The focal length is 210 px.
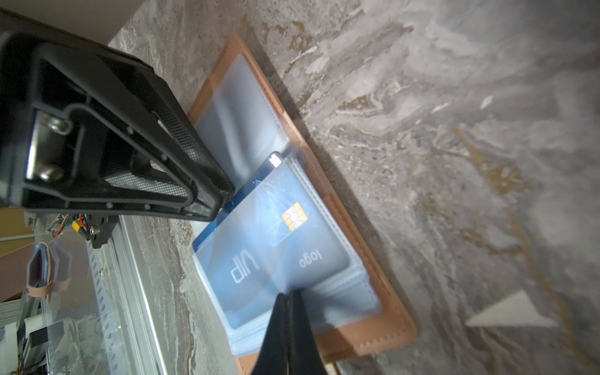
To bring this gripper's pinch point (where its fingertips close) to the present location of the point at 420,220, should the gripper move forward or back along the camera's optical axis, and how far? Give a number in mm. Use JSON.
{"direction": "back", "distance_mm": 18}

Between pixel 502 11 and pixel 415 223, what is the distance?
0.07 m

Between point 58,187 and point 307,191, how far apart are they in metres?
0.10

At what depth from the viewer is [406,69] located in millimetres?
79

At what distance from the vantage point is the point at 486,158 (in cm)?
6.7

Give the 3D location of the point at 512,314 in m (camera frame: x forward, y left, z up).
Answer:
(0.063, -0.069, -0.037)

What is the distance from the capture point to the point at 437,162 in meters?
0.07

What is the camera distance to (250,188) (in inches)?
4.03

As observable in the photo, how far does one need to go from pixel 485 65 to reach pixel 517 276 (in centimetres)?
6.2

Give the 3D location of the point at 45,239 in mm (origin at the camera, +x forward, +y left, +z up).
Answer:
(479, 552, -120)

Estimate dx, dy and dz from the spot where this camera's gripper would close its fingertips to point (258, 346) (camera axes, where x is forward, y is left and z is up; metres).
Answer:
(0.013, 0.013, -0.027)

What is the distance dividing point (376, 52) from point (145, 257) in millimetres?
240

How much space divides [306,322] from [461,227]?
61mm

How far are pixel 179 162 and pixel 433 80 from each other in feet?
0.34

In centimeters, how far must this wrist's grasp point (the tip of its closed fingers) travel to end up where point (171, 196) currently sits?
7.1

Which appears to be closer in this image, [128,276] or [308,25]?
[308,25]

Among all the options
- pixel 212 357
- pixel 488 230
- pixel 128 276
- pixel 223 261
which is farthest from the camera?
pixel 128 276

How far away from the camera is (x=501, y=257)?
65mm

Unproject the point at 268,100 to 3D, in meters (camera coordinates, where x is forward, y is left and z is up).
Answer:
(0.108, 0.009, 0.041)

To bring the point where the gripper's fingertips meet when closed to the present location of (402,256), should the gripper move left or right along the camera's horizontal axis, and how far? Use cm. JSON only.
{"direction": "right", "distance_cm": 4.6}

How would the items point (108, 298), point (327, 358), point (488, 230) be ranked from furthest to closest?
point (108, 298) → point (327, 358) → point (488, 230)

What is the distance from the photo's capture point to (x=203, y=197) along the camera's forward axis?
10.1cm

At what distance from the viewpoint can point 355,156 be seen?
9.0cm

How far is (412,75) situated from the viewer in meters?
0.08

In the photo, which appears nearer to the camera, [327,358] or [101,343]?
[327,358]

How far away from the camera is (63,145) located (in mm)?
86
